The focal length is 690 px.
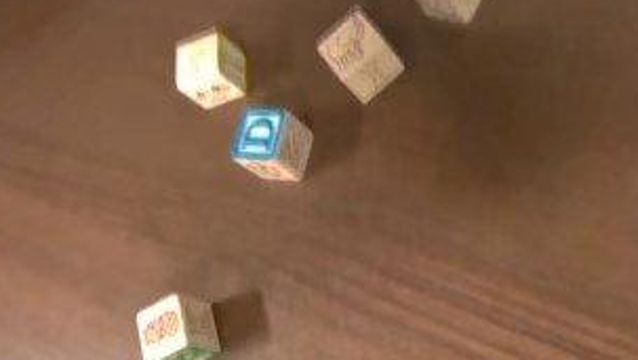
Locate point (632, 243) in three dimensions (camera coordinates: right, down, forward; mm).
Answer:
(139, 28, 291)

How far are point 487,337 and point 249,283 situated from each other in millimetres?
141

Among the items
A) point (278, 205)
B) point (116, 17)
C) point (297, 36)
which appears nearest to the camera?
point (278, 205)

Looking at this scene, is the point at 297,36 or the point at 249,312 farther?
the point at 297,36

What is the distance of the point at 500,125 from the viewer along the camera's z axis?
1.126ft

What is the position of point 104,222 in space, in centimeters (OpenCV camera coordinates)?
(-14.0, 2.8, 46.1)

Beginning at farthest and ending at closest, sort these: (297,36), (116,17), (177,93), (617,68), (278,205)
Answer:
(116,17)
(177,93)
(297,36)
(278,205)
(617,68)

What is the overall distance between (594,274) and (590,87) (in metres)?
0.094

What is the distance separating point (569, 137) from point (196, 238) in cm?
22.2

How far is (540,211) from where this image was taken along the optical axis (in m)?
0.317

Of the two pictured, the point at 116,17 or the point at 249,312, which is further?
the point at 116,17

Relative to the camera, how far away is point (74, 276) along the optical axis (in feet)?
1.499

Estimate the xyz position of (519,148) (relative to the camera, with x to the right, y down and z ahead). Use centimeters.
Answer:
(10.0, -1.6, 33.4)

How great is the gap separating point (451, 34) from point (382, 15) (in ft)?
0.160

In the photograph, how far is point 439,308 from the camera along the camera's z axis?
12.77 inches

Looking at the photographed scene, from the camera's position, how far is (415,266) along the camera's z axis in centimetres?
33.9

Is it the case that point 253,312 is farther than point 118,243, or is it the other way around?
point 118,243

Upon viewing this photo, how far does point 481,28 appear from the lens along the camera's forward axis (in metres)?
0.370

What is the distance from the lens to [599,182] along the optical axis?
1.011 feet

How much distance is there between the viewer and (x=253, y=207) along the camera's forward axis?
1.322 ft

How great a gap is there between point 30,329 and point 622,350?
1.207ft

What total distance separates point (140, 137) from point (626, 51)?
0.308m

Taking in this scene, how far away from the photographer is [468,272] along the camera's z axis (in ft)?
1.061
